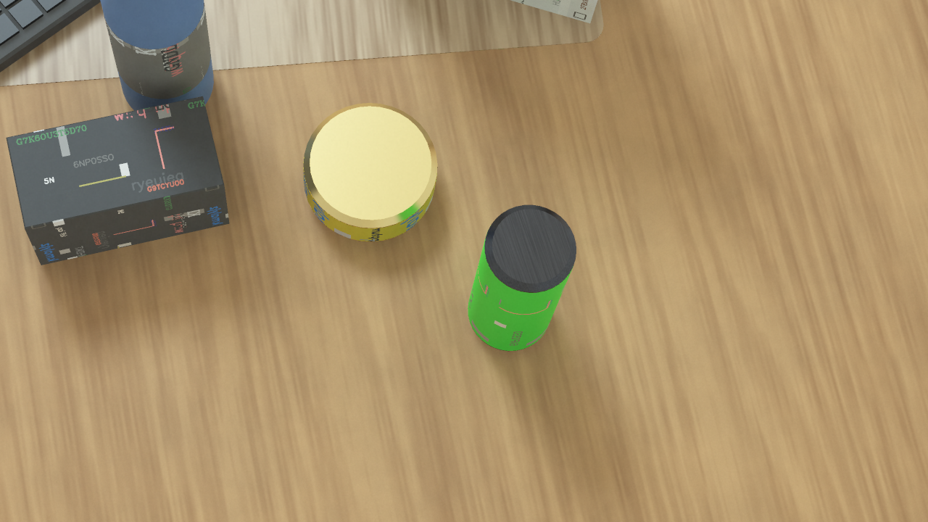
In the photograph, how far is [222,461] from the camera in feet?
3.798

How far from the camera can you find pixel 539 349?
119.5cm

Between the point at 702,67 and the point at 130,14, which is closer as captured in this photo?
the point at 130,14

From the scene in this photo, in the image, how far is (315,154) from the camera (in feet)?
3.896

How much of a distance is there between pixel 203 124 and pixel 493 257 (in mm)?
209

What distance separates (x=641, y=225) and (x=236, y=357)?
27.5 centimetres

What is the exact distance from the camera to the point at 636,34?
126.9 centimetres

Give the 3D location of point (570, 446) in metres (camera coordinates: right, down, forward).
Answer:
(0.066, 0.116, 1.177)

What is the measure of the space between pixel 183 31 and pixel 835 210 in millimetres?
443

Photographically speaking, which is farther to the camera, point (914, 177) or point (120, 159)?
point (914, 177)

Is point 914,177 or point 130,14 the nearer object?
point 130,14

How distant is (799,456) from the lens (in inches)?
46.69

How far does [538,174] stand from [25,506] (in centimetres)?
38.7

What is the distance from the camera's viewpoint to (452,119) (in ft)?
4.068

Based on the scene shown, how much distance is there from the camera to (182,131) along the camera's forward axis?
1146 mm

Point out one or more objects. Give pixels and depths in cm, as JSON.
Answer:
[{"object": "can", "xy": [370, 172], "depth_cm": 118.7}]

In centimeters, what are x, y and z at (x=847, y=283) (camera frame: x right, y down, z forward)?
(25.0, 1.4, 122.5)

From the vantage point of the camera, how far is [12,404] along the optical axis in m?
1.159
